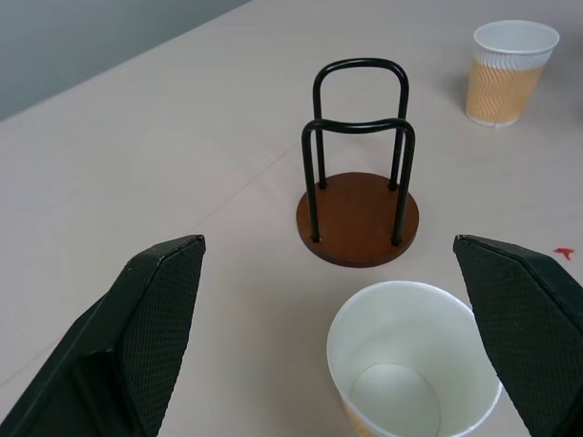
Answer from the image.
How far is the surface at (492, 243) to the surface at (567, 383)?
Answer: Roughly 37 mm in a straight line.
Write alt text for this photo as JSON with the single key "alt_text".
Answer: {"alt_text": "A gripper's view of a pale tabletop with two paper cups and a stand made of a round brown base and curved bars."}
Depth to the holder seen at (357, 218), please.
Answer: 319 mm.
need distance the surface at (567, 298) to the holder seen at (357, 218)
Answer: Close to 253 mm.
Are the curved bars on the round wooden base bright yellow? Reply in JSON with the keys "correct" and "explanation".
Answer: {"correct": false, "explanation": "The curved bars on the round wooden base are black, not yellow."}
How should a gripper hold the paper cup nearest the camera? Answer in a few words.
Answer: Gently, without crushing its sides.
